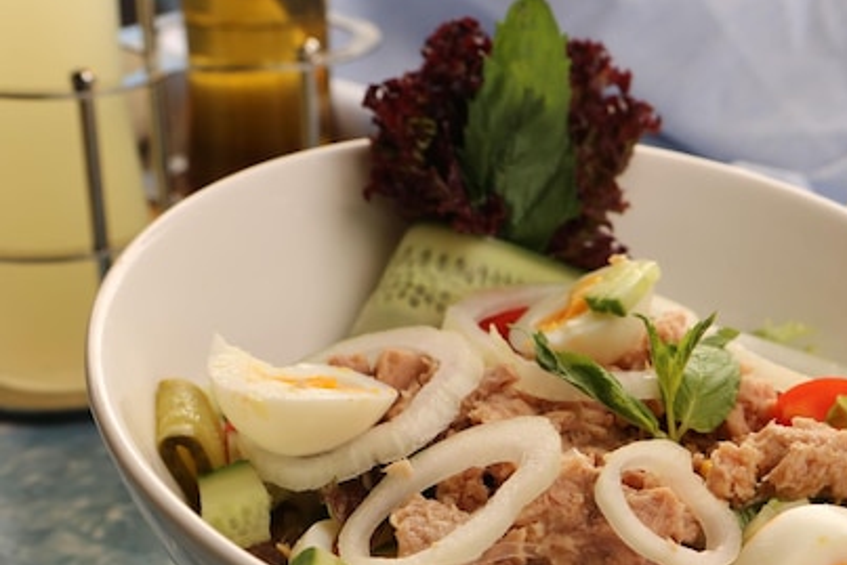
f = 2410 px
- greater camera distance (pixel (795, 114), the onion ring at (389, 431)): pixel (795, 114)
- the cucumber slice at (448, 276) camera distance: 24.7 inches
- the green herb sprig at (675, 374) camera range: 22.0 inches
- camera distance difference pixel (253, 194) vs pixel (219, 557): 5.1 inches
